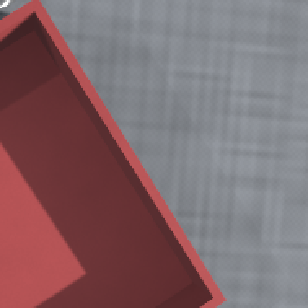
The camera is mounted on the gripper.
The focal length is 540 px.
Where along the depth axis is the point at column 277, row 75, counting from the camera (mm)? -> About 241 mm.
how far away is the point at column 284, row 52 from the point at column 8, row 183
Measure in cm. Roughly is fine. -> Approximately 13 cm.
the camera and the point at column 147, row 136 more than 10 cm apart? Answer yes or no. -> Yes
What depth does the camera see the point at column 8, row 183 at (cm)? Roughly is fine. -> Roughly 21 cm from the viewpoint.
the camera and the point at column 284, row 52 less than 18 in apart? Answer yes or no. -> Yes
